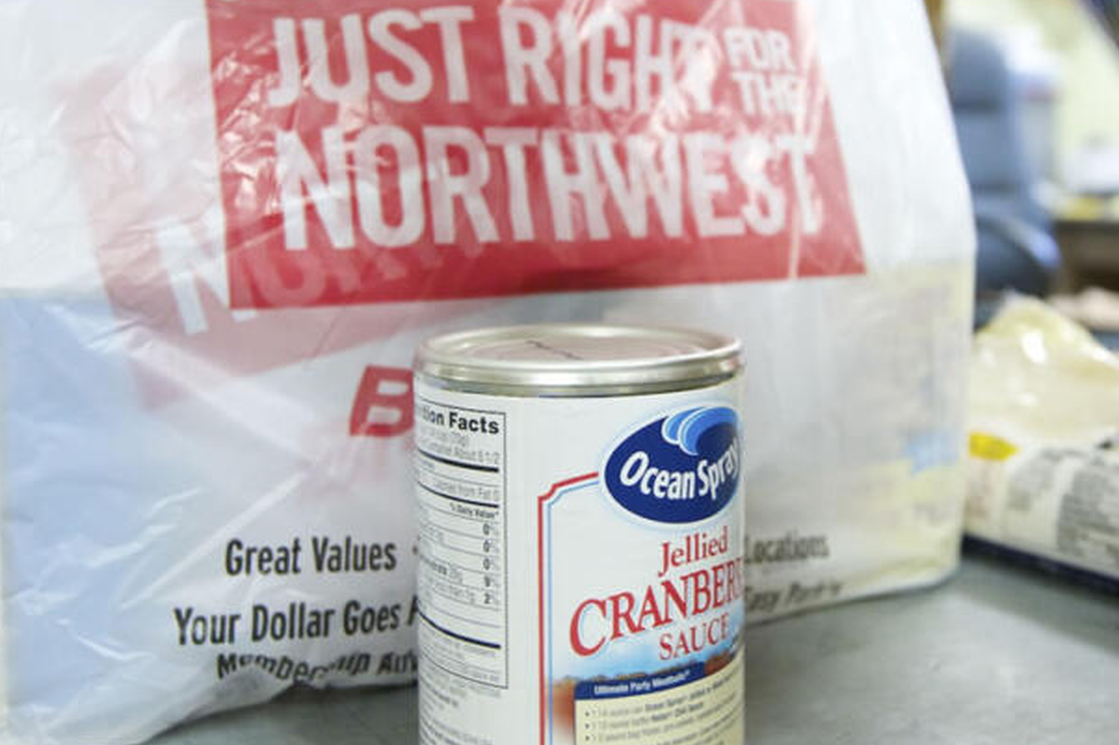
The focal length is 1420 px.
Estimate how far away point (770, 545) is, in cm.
45.8
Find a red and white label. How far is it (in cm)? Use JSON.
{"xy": [523, 138], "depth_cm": 42.2}
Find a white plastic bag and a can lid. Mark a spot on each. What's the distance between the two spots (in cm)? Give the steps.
White plastic bag: at (342, 199), depth ~ 39.8 cm
Can lid: at (579, 357), depth ~ 33.3 cm
Gap in the image plane ~ 8.1 cm
Depth gap = 39.8 - 33.3 = 6.5 cm
Distance = sqrt(gap in the image plane**2 + depth gap**2) = sqrt(8.1**2 + 6.5**2) = 10.4 cm
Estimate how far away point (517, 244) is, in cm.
41.6
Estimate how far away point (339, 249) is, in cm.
39.6
